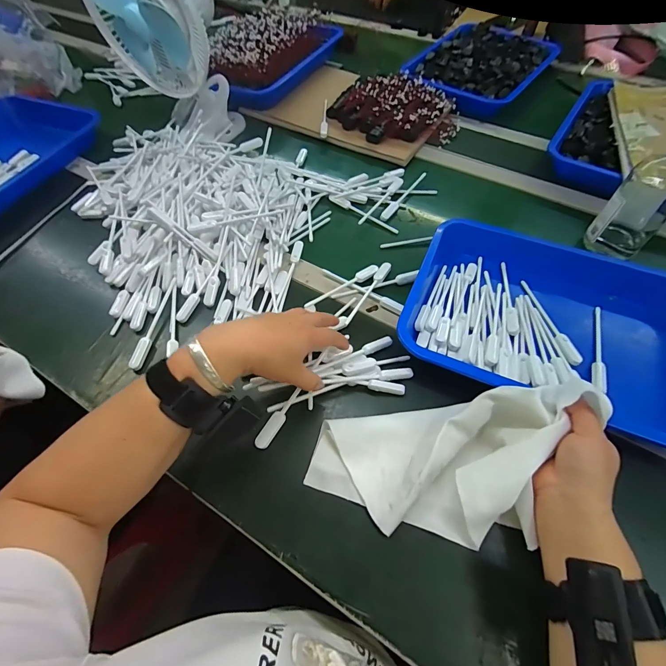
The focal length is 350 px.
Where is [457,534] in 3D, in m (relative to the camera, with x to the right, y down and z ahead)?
(0.122, 0.198, 0.344)

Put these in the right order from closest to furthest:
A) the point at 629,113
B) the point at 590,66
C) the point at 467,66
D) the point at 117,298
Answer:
the point at 117,298 → the point at 629,113 → the point at 467,66 → the point at 590,66

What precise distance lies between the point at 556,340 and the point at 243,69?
80.5cm

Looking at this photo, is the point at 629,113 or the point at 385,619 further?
the point at 629,113

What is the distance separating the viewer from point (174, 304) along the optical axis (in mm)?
496

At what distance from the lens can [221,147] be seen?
0.652 meters

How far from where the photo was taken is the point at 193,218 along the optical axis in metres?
0.546

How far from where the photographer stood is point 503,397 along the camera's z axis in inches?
13.84

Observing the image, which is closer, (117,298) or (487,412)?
(487,412)

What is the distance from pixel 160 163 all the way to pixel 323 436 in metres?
0.559

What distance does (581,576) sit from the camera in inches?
9.92

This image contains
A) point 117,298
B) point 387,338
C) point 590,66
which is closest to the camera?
point 387,338

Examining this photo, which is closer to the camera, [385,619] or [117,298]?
[385,619]

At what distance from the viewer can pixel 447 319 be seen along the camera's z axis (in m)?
0.455

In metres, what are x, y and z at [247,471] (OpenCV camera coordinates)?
(-0.093, 0.152, 0.383)

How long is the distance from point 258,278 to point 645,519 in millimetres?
530

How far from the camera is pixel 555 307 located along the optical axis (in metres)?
0.522

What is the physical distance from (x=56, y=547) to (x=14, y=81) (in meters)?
1.055

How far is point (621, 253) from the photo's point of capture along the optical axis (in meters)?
0.558

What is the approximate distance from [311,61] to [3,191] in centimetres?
67.3

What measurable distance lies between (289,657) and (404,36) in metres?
1.394

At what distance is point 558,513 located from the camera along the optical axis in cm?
30.6

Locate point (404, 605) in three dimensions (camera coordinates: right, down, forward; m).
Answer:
(0.067, 0.255, 0.329)
